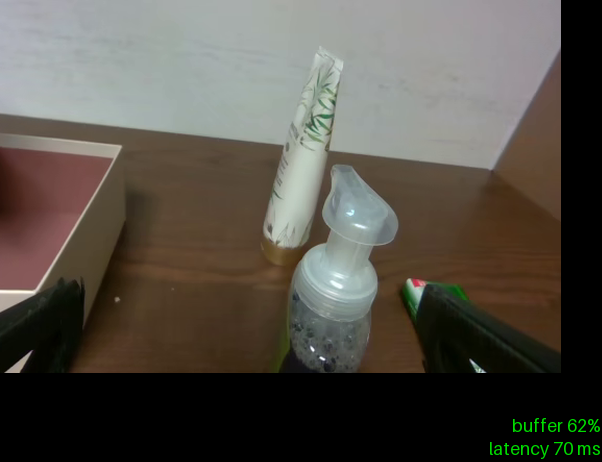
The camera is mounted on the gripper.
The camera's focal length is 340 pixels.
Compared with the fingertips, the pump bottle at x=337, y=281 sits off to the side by 4.3 centimeters right.
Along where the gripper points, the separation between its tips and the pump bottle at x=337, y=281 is 6.0 centimeters.
